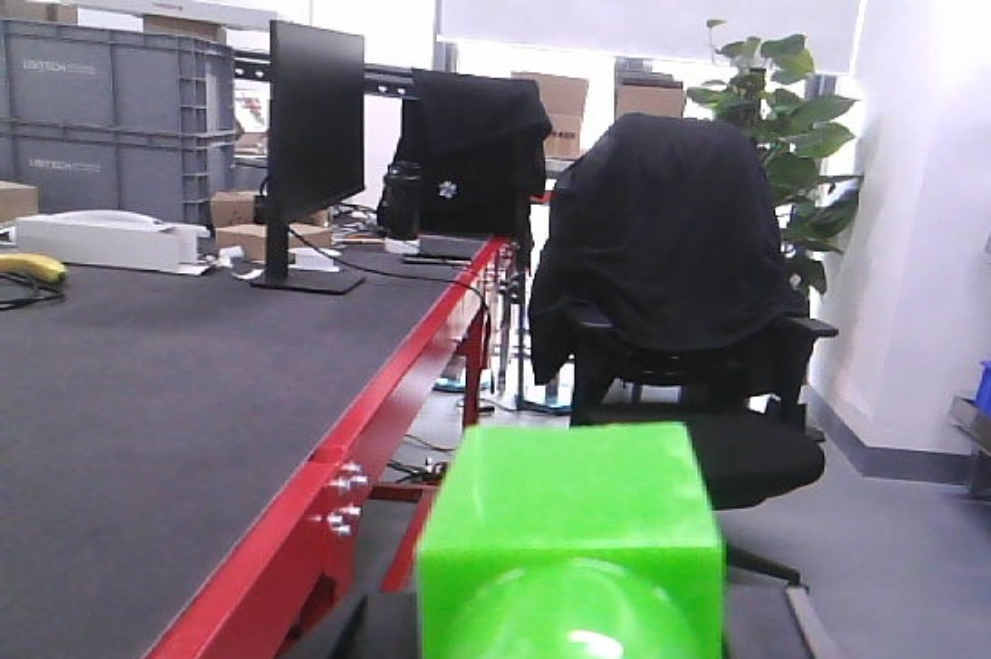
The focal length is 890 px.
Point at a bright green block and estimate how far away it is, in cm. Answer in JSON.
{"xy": [573, 556], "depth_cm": 8.8}
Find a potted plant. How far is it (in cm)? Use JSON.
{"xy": [794, 131], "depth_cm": 285.4}
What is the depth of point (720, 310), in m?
2.055
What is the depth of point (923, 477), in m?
2.709
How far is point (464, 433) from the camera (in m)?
0.114
